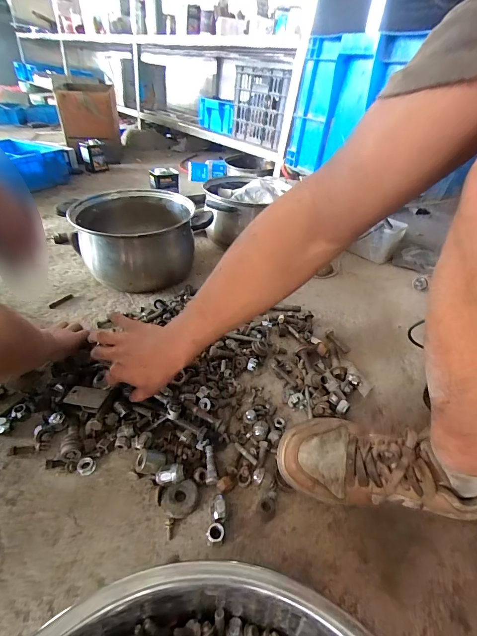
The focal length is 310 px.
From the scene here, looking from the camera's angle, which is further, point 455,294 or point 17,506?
point 17,506

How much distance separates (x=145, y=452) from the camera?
1.300ft

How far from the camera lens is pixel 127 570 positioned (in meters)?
0.33

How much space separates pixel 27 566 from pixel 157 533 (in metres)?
0.13

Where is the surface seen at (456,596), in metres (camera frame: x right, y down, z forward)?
(0.234, 0.300, 0.334)

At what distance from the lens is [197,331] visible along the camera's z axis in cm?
34.7

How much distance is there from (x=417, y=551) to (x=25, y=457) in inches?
19.58

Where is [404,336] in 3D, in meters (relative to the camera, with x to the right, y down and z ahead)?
(0.358, 0.039, 0.671)

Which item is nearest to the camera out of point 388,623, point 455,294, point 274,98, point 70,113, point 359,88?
point 455,294

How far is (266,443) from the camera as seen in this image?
0.44 metres

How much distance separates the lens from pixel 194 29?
156.6 cm

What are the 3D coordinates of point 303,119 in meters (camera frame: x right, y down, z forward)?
(0.184, -0.559, 0.876)

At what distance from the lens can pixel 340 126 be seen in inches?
31.06

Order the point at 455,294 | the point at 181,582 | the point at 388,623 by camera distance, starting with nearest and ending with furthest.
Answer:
the point at 455,294 → the point at 181,582 → the point at 388,623

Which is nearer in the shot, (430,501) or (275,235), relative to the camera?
(275,235)

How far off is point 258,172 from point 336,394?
47.13 inches

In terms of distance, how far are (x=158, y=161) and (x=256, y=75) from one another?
0.76 m

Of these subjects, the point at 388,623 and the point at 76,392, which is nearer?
the point at 388,623

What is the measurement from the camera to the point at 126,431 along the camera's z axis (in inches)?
17.02

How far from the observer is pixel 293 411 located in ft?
1.64

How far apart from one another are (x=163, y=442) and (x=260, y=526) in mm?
161

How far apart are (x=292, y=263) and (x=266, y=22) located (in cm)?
155.2

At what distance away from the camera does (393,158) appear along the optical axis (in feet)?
0.58
